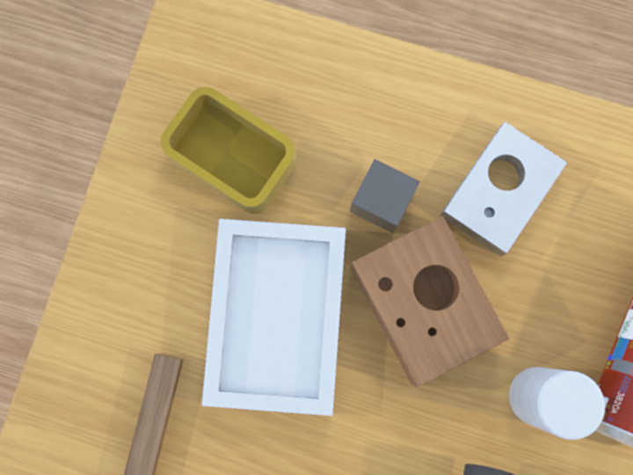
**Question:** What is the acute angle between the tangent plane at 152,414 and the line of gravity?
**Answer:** around 90°

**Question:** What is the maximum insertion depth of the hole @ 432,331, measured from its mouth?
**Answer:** around 1 cm

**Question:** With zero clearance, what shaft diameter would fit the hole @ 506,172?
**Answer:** around 2 cm

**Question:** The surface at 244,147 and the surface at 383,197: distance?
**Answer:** around 10 cm

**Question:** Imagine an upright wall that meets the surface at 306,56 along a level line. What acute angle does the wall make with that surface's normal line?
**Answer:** around 0°

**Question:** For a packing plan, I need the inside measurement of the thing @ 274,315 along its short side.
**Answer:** around 6 cm

